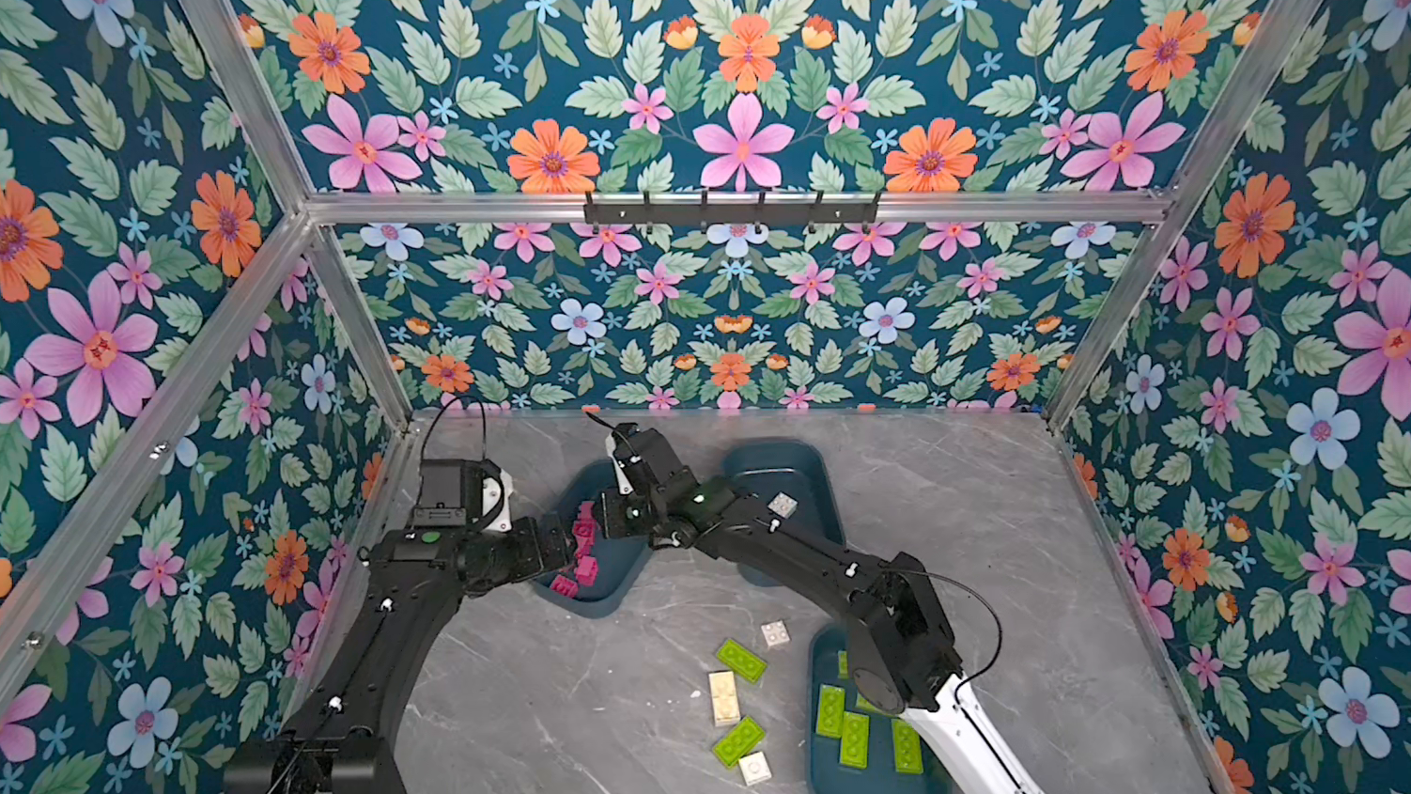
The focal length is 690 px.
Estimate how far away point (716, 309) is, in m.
1.09
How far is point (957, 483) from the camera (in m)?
1.13
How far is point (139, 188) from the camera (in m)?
0.70
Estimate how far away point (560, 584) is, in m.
0.98
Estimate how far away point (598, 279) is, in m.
1.05
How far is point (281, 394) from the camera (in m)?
0.93
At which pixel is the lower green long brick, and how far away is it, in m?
(747, 733), 0.870 m
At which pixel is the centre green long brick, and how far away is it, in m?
(832, 709), 0.884 m
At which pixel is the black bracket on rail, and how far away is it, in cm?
(705, 215), 93.3 cm
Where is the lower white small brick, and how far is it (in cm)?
(754, 769), 83.7 cm
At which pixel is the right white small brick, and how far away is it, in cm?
(775, 634), 95.0 cm
